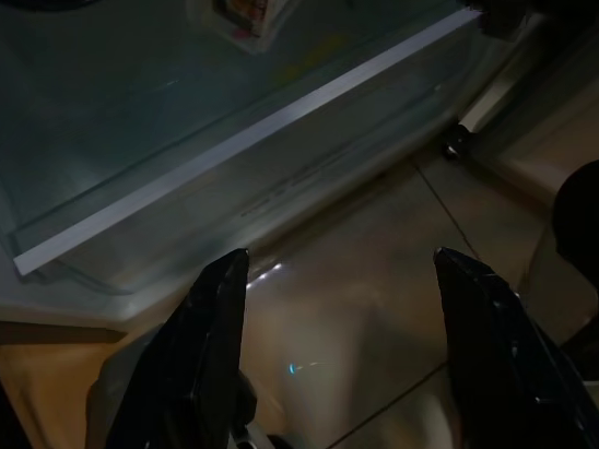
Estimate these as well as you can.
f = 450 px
the point at x=595, y=106 depth estimate = 47.9 cm
shallower of the point at x=482, y=267 and the point at x=265, y=238 = The point at x=482, y=267
Distance (the point at x=482, y=267, the tiled floor near x=349, y=341) = 62.0 cm
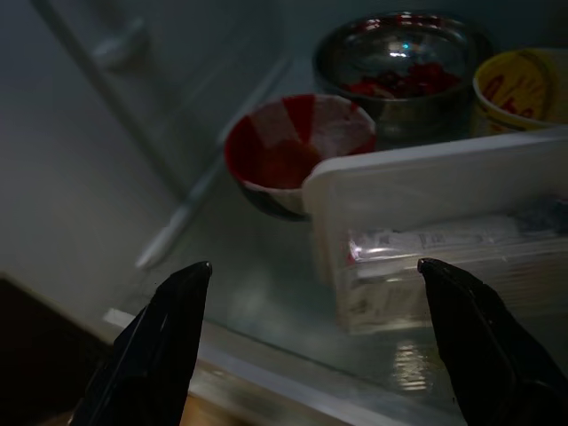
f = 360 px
the point at x=343, y=132 depth estimate = 29.8 cm
shallower of the point at x=340, y=106 and the point at x=461, y=33 = The point at x=340, y=106
Distance (the point at x=461, y=33, the point at x=88, y=392) = 39.8 cm
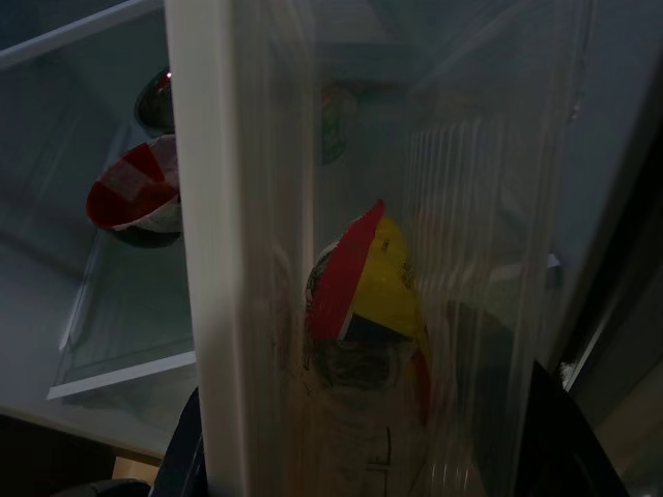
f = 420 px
the point at x=218, y=435 depth estimate = 6.0 cm
shallower of the point at x=2, y=318 and the point at x=174, y=460 = The point at x=174, y=460
Distance (the point at x=71, y=223, the point at x=52, y=245) = 4.0 cm
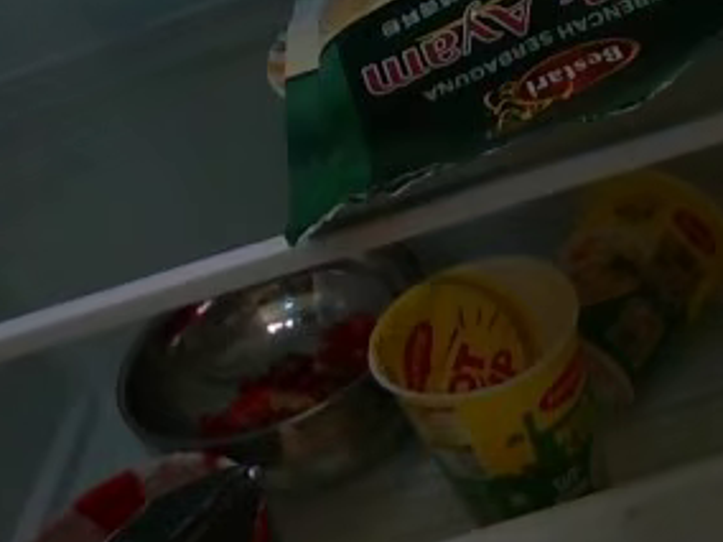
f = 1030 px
the point at x=540, y=324 depth estimate = 41.2 cm
shallower of the point at x=418, y=326 and the point at x=591, y=97 = The point at x=591, y=97
Distance (the yellow cup near x=484, y=382, the point at x=591, y=97) = 19.6 cm
